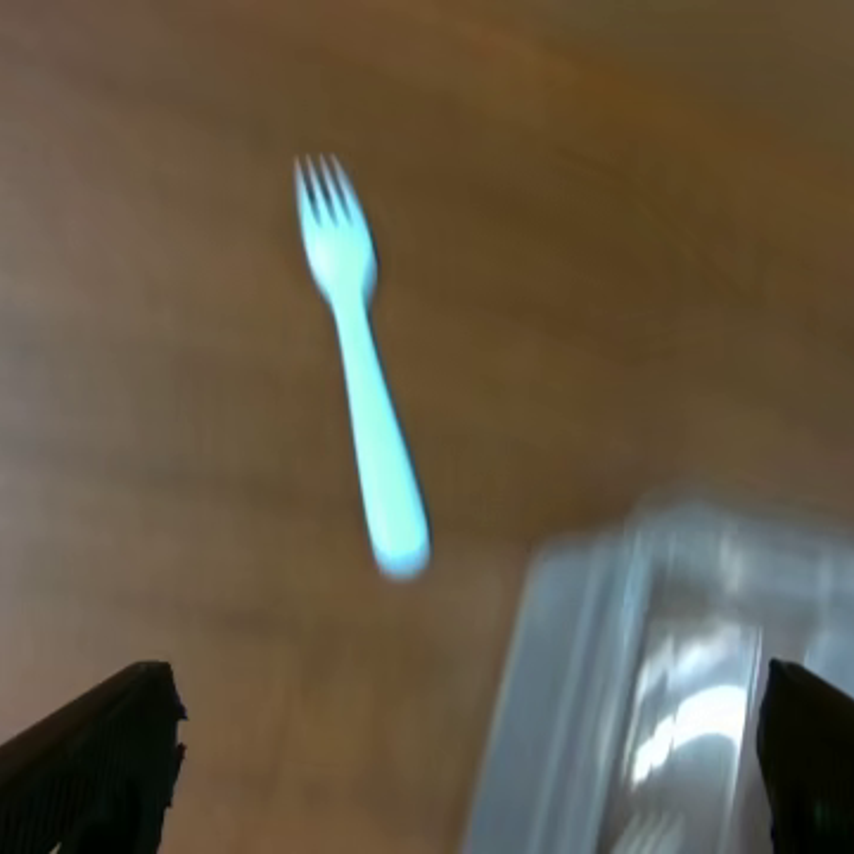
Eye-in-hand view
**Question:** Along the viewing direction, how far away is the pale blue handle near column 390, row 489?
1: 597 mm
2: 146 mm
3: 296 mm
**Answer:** 3

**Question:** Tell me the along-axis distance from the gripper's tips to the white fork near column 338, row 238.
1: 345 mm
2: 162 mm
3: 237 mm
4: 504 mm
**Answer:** 3

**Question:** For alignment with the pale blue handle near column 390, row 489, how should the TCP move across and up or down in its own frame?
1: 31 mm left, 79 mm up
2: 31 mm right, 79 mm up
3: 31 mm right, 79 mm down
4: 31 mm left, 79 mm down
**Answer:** 4

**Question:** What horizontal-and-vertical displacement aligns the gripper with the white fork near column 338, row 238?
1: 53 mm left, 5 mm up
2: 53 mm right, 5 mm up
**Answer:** 1

